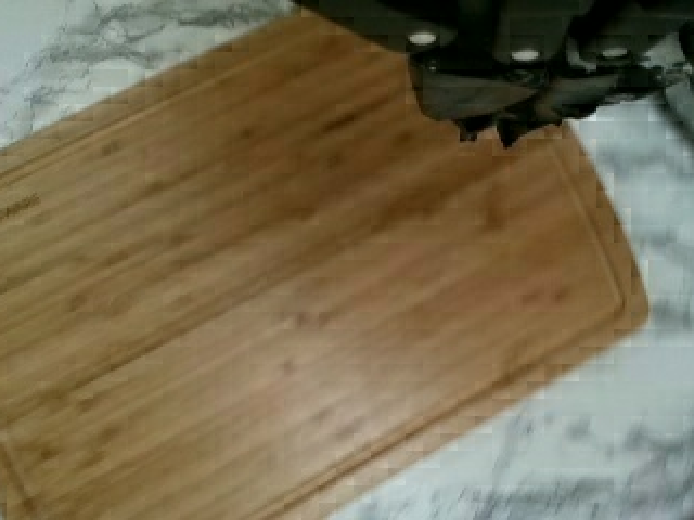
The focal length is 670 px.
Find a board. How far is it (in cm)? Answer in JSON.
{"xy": [252, 282], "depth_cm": 42.2}
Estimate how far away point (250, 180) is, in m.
0.44
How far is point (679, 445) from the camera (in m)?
0.44
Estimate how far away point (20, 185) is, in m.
0.43
